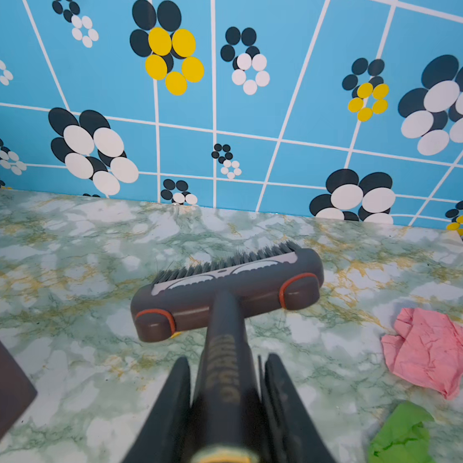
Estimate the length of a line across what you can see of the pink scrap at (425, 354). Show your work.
Real size ≈ 10.0 cm
Edges: (411, 383), (445, 314)
Size in the image = √((445 − 411)² + (383 − 314)²) = 77 px
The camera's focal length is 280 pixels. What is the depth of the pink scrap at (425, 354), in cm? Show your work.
Depth = focal length × real size ÷ size in the image = 280 × 10.0 ÷ 77 = 36.4 cm
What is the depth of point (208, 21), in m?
0.372
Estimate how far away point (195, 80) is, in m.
0.422
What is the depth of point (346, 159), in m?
0.473
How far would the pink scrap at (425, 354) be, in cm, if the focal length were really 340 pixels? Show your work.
Depth = focal length × real size ÷ size in the image = 340 × 10.0 ÷ 77 = 44.2 cm
